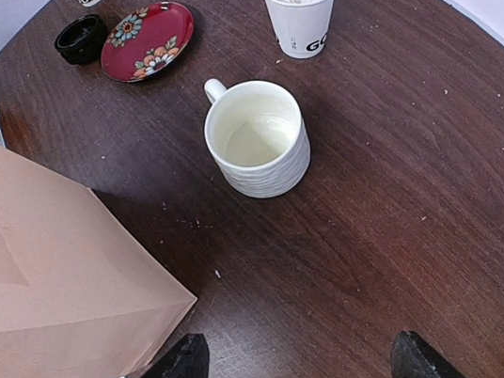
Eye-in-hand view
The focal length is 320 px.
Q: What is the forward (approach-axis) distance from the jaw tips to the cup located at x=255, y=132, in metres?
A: 0.270 m
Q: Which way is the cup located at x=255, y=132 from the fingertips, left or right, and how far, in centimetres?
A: left: 4.5 cm
